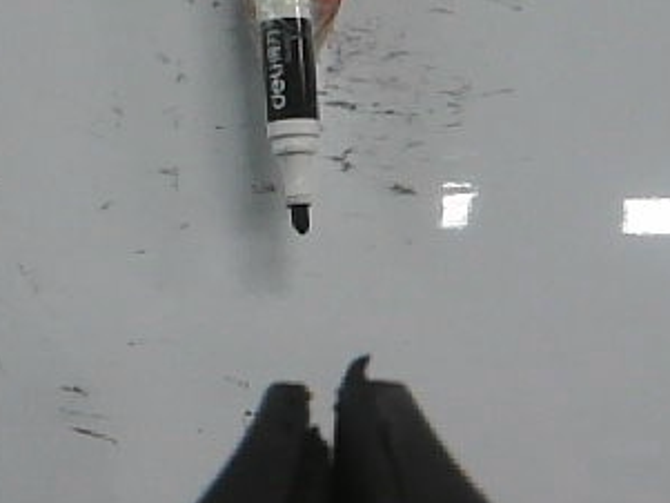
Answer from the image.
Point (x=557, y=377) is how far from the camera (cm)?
I'd say 31.6 centimeters.
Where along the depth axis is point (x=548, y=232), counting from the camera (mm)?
That's 317 millimeters.
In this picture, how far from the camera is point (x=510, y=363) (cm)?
It's roughly 31.7 centimeters from the lens.
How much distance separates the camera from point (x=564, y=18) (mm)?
Its depth is about 318 millimeters.
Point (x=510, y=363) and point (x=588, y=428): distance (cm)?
That's roughly 2.9 centimeters.
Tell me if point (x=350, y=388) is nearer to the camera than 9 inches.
Yes
